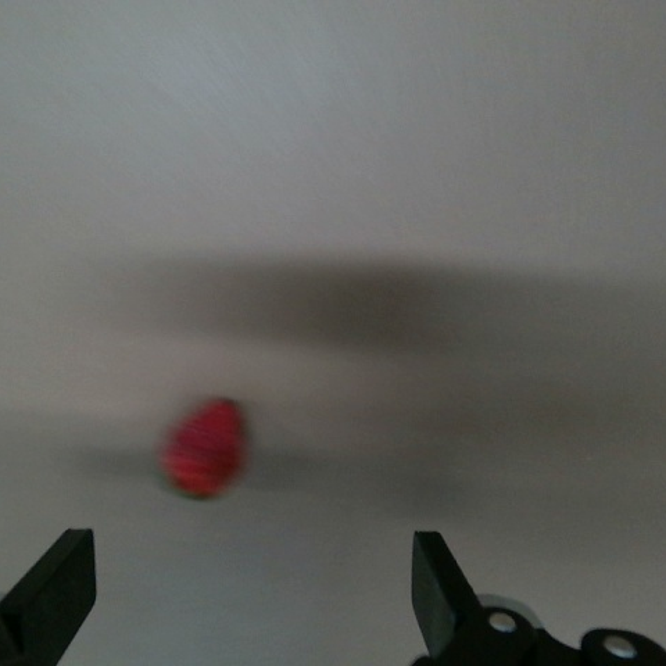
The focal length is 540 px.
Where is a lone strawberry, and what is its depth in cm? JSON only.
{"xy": [208, 447], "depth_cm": 20.1}
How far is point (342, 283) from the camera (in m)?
0.199
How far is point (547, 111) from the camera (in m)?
0.180
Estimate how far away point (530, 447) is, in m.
0.216
